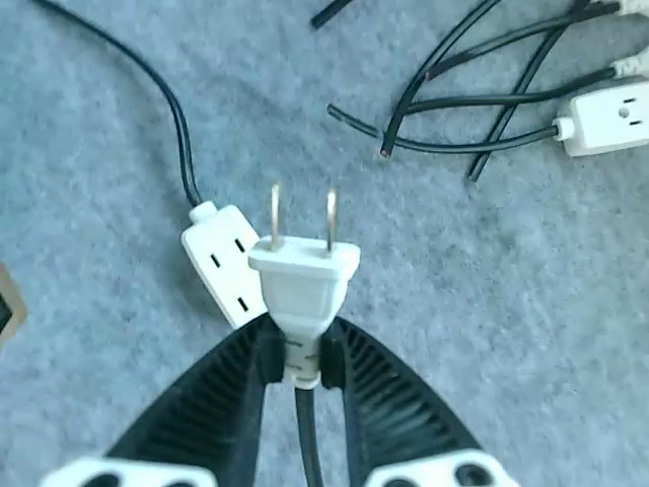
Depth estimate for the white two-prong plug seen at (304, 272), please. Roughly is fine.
10 centimeters
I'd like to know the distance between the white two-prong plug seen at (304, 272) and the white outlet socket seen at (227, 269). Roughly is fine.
10 centimeters
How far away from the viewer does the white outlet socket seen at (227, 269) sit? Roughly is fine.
19 centimeters
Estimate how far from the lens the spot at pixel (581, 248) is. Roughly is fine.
24 centimeters
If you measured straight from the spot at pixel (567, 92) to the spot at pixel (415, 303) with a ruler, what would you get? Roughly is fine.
14 centimeters
